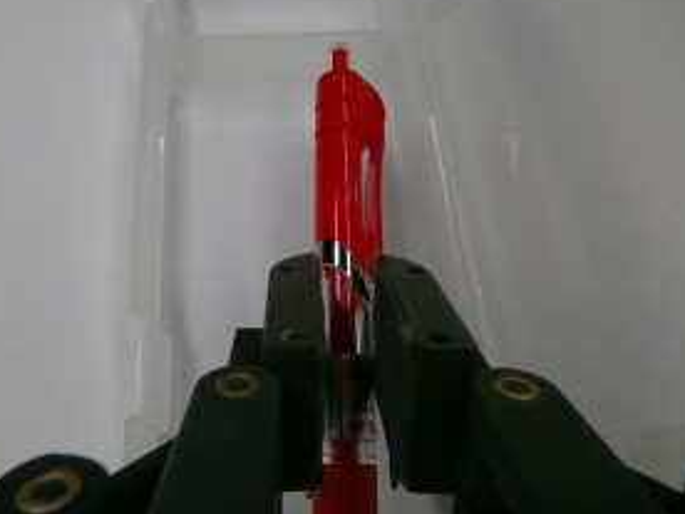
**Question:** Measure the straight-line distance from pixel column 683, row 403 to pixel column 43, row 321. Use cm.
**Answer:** In the real scene, pixel column 683, row 403 and pixel column 43, row 321 are separated by 15.4 cm, point to point.

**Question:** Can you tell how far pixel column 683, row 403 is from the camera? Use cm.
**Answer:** Pixel column 683, row 403 appears at a camera distance of 13.5 cm.

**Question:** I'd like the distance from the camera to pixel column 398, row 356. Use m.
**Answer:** The camera is separated from pixel column 398, row 356 by 0.077 m.

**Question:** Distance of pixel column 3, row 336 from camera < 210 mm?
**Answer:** Yes.

